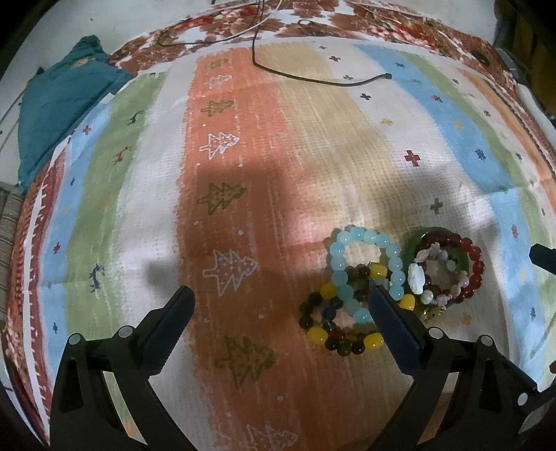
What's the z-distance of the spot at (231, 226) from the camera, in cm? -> 16 centimetres
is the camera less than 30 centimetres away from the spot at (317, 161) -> yes
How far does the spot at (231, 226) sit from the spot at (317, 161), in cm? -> 10 centimetres
